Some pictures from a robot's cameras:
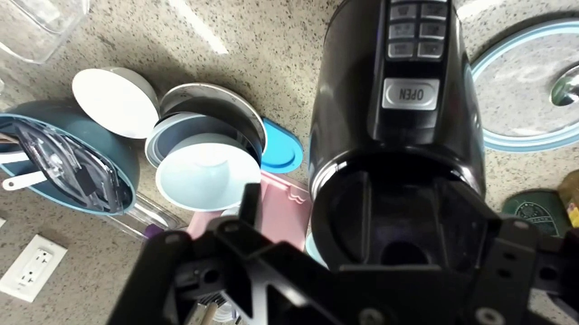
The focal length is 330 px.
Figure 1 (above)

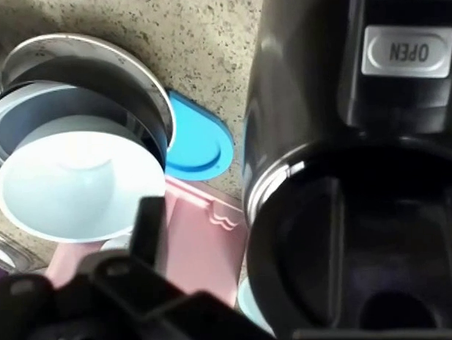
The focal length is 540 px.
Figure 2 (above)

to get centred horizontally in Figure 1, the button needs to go left.
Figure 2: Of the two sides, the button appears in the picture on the right.
